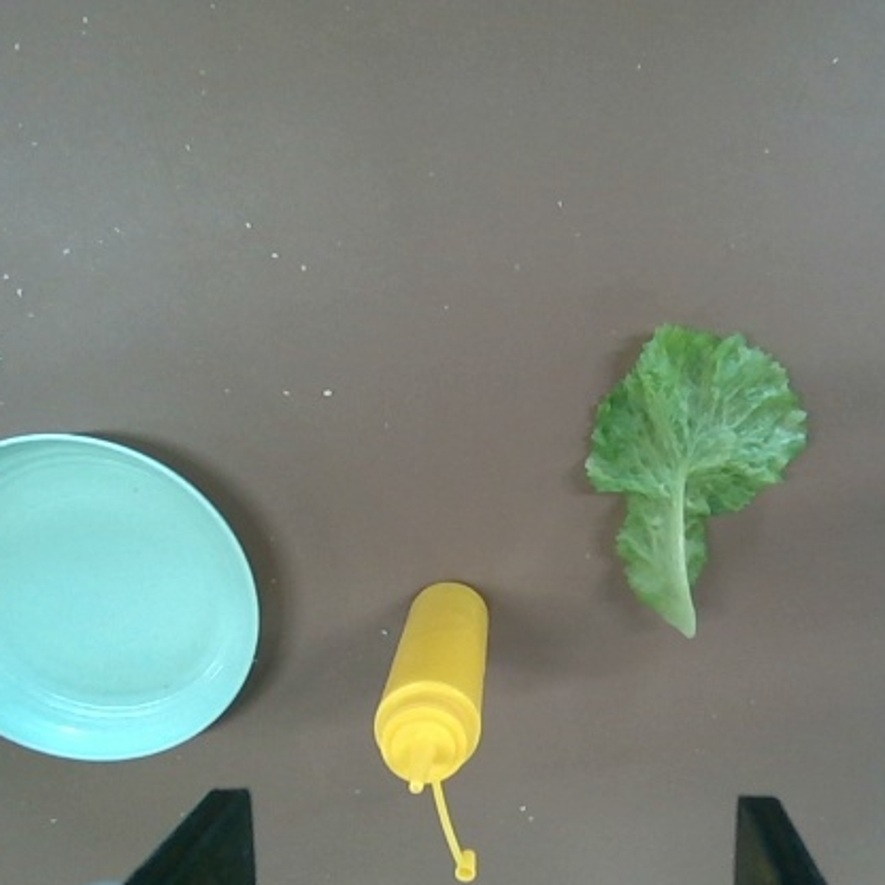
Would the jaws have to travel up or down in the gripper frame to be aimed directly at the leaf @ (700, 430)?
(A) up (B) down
A

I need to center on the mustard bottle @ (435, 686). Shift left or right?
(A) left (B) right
A

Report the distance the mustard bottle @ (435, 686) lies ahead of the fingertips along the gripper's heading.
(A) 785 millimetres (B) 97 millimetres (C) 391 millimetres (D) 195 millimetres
D

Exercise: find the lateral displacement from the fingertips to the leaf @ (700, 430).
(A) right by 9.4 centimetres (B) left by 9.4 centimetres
A

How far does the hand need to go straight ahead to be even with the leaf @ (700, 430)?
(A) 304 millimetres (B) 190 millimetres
A

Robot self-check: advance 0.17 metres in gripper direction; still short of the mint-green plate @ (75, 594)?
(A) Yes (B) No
A

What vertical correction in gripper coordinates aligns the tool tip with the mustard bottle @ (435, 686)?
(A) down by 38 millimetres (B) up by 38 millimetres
A

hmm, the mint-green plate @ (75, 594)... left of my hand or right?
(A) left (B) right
A

